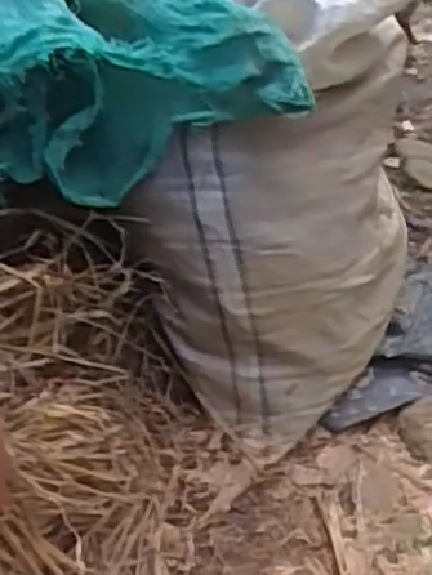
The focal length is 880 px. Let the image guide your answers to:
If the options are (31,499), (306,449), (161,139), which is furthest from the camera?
(306,449)

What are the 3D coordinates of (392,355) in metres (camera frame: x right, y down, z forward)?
(0.182, 0.070, 0.901)

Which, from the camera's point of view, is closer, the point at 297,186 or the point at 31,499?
the point at 31,499

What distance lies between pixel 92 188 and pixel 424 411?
1.264 ft

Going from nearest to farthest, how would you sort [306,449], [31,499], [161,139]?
1. [31,499]
2. [161,139]
3. [306,449]

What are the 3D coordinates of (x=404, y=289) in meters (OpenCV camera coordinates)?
(0.204, 0.002, 0.952)

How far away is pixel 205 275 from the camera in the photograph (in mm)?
775

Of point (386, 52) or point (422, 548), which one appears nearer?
point (422, 548)

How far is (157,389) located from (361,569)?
0.25m

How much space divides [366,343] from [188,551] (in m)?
0.27

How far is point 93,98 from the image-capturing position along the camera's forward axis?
29.38 inches

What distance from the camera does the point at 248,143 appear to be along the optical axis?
75.6cm

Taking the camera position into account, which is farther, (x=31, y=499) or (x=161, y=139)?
(x=161, y=139)

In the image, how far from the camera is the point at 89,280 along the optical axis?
2.510 feet

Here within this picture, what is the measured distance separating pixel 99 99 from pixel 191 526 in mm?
374

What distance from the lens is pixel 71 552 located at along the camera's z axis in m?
0.67

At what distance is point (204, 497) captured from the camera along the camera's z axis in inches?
31.00

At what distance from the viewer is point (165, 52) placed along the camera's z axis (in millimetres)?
723

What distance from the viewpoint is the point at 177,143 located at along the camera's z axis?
75.4 centimetres

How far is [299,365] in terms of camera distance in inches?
31.84

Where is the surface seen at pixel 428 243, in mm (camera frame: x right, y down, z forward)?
(260, -54, 1074)

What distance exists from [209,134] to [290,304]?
0.17m

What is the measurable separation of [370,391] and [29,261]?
36.1 centimetres
